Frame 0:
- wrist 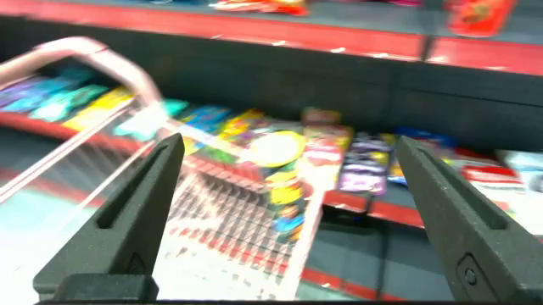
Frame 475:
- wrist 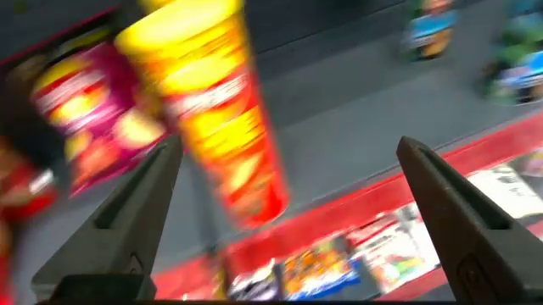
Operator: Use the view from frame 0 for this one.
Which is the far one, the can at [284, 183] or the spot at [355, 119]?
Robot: The spot at [355, 119].
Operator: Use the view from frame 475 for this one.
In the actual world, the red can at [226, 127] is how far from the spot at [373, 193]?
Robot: About 177 mm.
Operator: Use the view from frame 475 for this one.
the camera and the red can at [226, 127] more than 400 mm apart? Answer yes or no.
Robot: No.
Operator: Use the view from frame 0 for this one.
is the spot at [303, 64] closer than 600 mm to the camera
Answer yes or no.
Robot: No.
